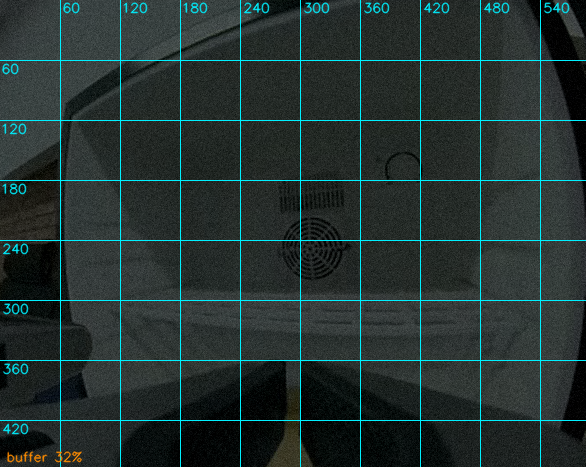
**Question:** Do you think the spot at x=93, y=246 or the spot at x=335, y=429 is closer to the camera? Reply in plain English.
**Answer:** The spot at x=335, y=429.

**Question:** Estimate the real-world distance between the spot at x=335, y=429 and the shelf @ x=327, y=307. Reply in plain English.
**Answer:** About 14.0 centimeters apart.

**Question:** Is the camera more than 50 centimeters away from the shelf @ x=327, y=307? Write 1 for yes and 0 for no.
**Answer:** 0

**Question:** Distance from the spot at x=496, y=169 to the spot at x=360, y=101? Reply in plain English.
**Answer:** I get 13.5 centimeters.

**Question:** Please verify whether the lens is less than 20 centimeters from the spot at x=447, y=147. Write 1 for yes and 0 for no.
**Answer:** 0

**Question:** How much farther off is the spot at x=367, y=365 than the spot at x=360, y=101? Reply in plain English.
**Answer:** It's 9.8 centimeters deeper.

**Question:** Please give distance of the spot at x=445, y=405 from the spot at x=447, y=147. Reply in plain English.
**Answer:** Close to 29.0 centimeters.

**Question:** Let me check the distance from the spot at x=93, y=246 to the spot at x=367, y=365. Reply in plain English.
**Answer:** 36.4 centimeters

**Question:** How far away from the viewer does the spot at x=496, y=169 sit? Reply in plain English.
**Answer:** I'd say 16.1 centimeters.

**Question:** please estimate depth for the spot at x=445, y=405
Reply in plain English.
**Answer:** 6.4 centimeters or so.

